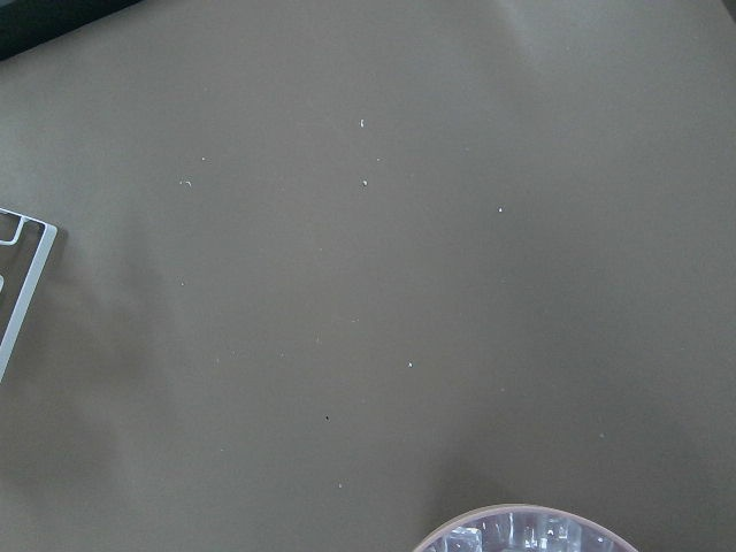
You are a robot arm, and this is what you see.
the spot at pixel (280,125) z distance from camera (mm): 480
distance from camera to the spot at pixel (453,322) (mm): 440
the spot at pixel (291,236) depth estimate (mm): 463
the spot at pixel (634,445) camera distance (mm): 414
